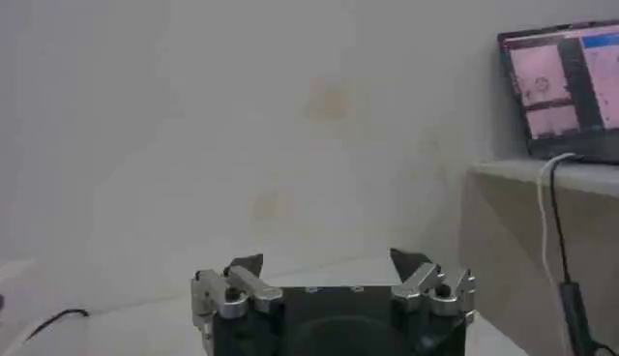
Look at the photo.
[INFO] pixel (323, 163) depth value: 0.61m
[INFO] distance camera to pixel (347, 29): 0.58m
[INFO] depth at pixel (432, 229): 0.67m
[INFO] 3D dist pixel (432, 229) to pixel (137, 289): 0.60m
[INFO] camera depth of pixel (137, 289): 0.59m
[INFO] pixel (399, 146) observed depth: 0.63m
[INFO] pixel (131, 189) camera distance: 0.56m
